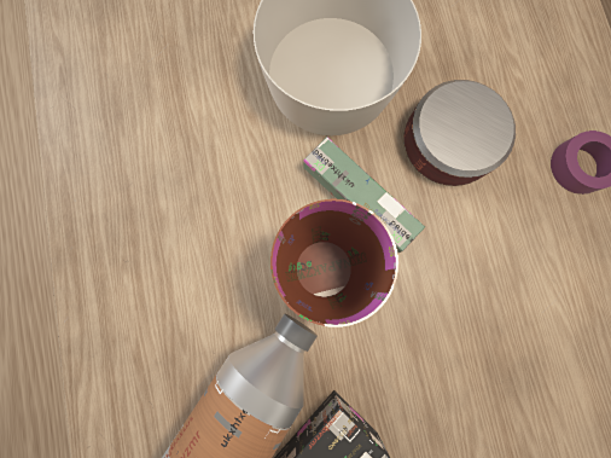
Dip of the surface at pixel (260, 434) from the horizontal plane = 26°
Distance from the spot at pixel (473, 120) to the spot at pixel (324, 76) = 13.6 cm
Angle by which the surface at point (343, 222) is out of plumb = 6°
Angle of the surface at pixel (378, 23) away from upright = 7°
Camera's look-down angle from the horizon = 81°
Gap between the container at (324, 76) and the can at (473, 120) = 2.0 cm
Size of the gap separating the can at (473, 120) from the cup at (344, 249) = 8.8 cm
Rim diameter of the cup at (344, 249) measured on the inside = 7.1 cm
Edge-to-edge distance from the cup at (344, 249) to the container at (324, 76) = 7.9 cm
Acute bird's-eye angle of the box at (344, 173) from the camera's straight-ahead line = 50°
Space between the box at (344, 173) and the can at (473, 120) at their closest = 4.0 cm
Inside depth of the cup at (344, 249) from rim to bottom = 9.8 cm
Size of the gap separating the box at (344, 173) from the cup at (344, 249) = 2.2 cm
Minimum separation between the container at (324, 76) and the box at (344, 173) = 0.8 cm
